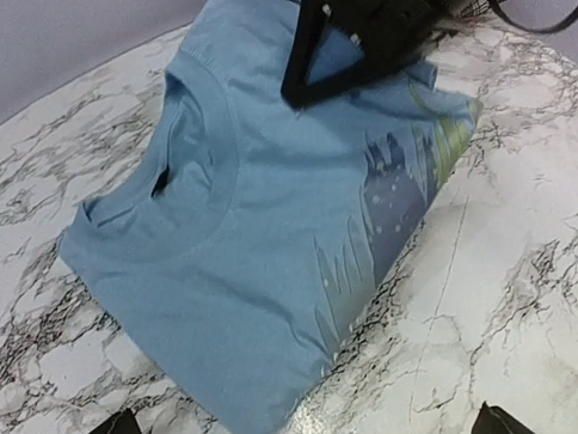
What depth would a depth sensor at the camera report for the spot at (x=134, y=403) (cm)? 23.1 cm
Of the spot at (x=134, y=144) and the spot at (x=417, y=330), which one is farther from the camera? the spot at (x=134, y=144)
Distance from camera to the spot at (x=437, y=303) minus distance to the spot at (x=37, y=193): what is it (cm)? -7.7 cm
